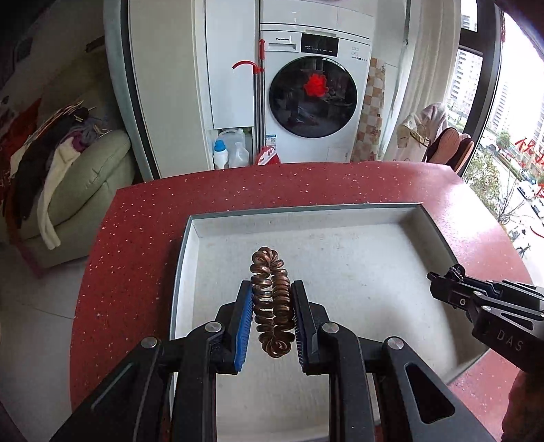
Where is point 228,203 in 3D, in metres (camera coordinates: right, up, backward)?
(-0.059, 0.024, -0.284)

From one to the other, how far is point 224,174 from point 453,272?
1.079ft

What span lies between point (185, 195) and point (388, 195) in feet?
1.025

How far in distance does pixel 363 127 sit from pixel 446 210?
3.650 ft

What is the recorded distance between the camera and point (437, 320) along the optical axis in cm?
15.8

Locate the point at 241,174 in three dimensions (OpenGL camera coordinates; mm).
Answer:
(-48, 75, -331)

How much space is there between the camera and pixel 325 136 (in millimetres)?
1172

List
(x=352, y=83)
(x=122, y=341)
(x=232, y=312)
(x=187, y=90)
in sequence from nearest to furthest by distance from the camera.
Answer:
(x=232, y=312) → (x=122, y=341) → (x=187, y=90) → (x=352, y=83)

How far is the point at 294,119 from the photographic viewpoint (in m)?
1.086

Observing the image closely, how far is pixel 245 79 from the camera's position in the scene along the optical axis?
92.6 centimetres

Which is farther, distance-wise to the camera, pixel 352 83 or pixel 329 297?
pixel 352 83

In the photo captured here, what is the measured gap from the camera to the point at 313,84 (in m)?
0.938

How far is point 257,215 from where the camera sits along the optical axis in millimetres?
222

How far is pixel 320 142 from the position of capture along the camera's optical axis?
1.205m

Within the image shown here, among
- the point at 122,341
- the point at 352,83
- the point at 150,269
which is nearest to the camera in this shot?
the point at 122,341

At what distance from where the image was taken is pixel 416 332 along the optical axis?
15.3 centimetres

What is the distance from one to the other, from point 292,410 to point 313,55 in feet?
4.010

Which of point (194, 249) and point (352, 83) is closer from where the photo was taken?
point (194, 249)

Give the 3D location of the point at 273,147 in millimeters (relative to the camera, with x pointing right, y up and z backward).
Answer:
(8, 404, -1116)

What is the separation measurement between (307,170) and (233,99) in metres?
0.916

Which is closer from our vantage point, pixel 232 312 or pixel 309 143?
pixel 232 312

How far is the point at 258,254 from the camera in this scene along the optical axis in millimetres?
133
